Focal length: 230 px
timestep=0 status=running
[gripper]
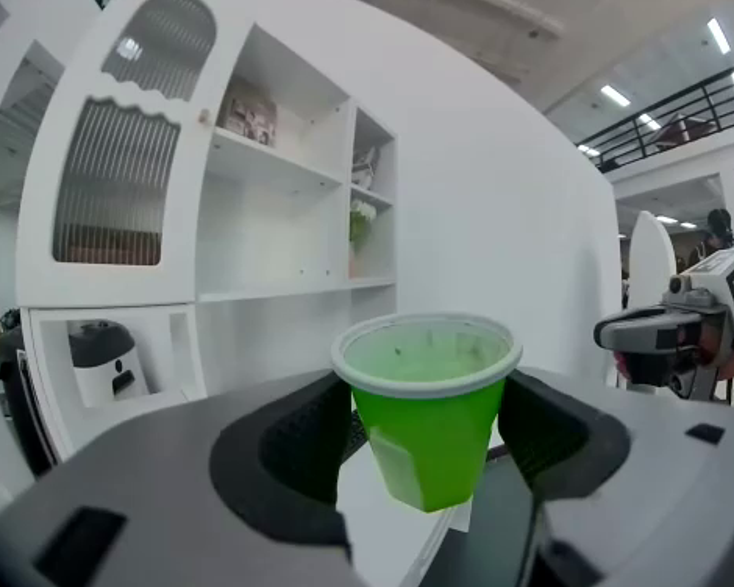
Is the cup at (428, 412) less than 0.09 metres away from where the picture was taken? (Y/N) Y
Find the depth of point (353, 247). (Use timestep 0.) around 1.031 metres
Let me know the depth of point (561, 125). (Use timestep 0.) around 2.739 metres
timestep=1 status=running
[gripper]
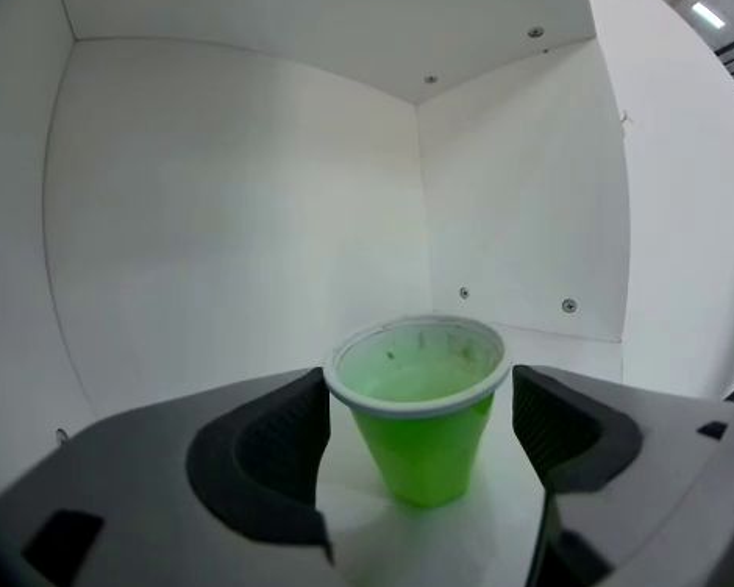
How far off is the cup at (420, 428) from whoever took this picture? around 0.080 metres
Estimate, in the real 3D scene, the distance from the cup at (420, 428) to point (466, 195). around 0.252 metres
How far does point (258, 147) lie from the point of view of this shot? around 0.177 metres
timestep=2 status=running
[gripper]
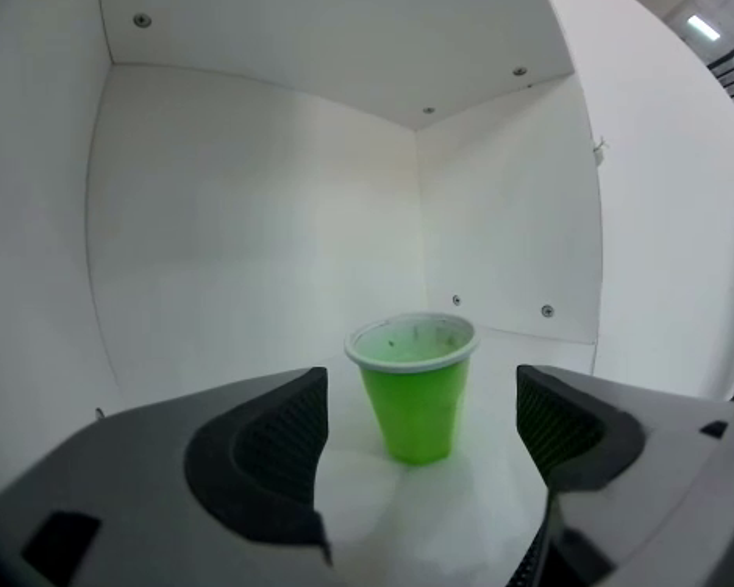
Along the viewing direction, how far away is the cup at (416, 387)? around 0.101 metres
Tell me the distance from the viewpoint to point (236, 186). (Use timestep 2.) around 0.198 metres
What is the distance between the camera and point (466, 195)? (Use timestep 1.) around 0.244 metres
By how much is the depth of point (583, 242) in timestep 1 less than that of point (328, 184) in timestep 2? 0.093 metres
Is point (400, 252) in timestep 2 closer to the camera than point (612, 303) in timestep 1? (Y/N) N
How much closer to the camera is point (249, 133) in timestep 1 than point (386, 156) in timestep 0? 0.731 metres
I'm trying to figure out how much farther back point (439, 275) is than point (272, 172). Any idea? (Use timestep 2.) around 0.126 metres
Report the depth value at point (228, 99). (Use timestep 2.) around 0.170 metres
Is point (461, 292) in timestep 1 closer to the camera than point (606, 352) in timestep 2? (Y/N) Y
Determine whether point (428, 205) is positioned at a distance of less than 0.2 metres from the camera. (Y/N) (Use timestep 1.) N
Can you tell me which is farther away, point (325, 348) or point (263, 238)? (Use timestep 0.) point (325, 348)
